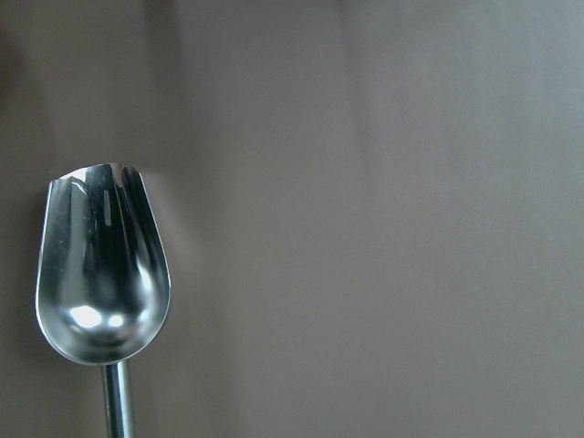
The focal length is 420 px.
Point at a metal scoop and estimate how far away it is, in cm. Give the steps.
Location: (101, 282)
Edges: (36, 300), (170, 300)
Span in pixels = 170 − 36 = 134 px
Real span ≈ 9.3 cm
Distance = focal length × real span ÷ span in pixels = 420 × 9.3 ÷ 134 = 29.1 cm
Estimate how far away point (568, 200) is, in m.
0.335
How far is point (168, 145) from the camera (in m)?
0.331
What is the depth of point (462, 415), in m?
0.345
